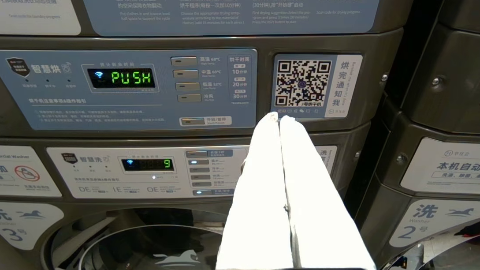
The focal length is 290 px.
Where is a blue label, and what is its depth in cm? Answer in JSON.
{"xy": [135, 9], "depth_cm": 27.2}
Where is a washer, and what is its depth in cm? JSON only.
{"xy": [444, 217], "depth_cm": 51.2}
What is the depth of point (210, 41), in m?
0.295
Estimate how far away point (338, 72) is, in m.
0.333
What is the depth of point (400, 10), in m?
0.303
